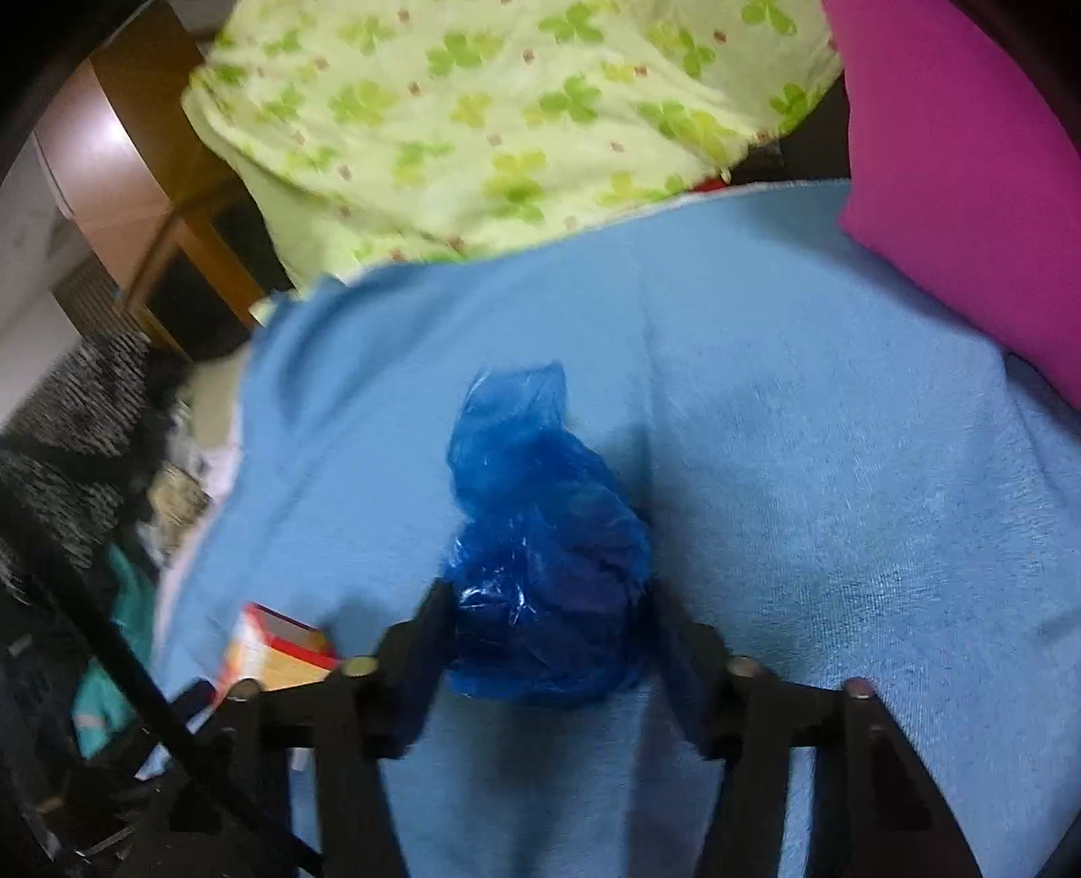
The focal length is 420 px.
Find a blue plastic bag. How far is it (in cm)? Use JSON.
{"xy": [546, 568], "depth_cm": 10.3}
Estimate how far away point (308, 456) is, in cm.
33.6
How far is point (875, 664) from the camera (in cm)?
8.6
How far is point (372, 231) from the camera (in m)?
0.599
